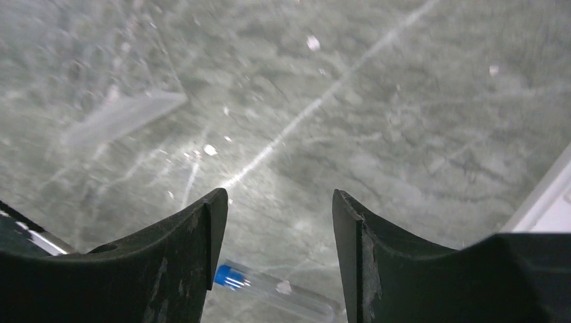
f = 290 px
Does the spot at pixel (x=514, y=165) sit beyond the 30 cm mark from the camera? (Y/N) N
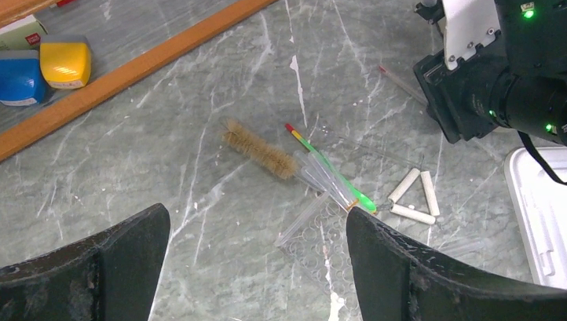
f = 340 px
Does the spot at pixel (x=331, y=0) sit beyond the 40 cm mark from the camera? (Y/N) Y
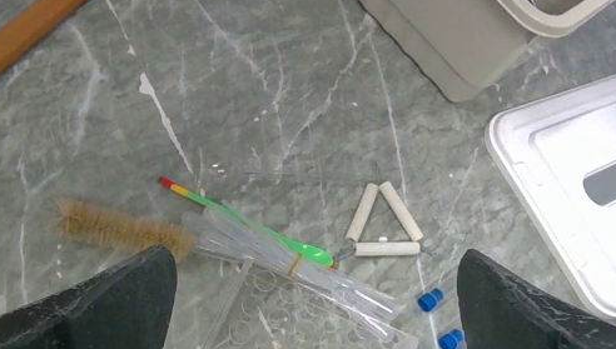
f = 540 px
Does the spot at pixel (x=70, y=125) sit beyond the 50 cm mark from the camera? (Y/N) N
